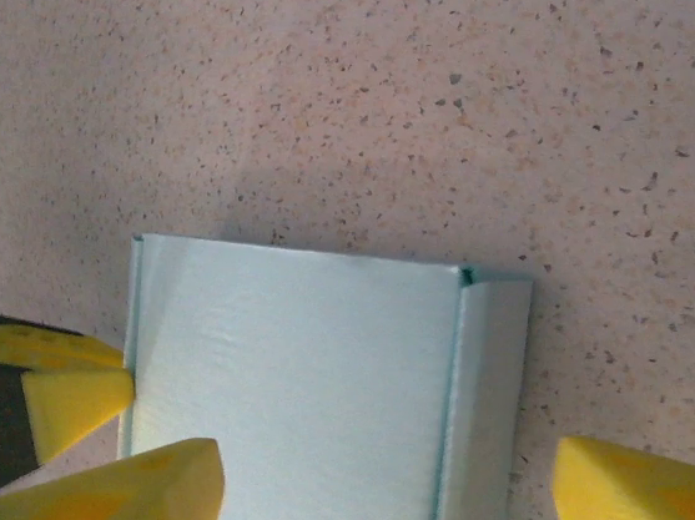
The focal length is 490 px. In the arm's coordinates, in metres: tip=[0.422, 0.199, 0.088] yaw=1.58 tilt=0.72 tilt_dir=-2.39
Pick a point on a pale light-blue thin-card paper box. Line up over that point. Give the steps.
Pale light-blue thin-card paper box: at (351, 382)
Where the gripper would land: (469, 417)
Gap right in the picture ≈ -0.034 m
Gap up in the picture ≈ 0.007 m
Picture right, in the arm's axes = (cos(yaw), sin(yaw)) = (cos(1.58), sin(1.58)) = (-0.009, 1.000)
Picture up, in the arm's axes = (-sin(yaw), cos(yaw)) = (-1.000, -0.009)
Move = gap right × picture right + gap up × picture up = -0.034 × (-0.009, 1.000) + 0.007 × (-1.000, -0.009) = (-0.007, -0.034) m
New position = tip + move = (0.422, 0.199) + (-0.007, -0.034) = (0.415, 0.165) m
Distance to move = √((-0.007)² + (-0.034)²) = 0.035 m
Already lined up (within 0.02 m)? 0.035 ≥ 0.02, so no
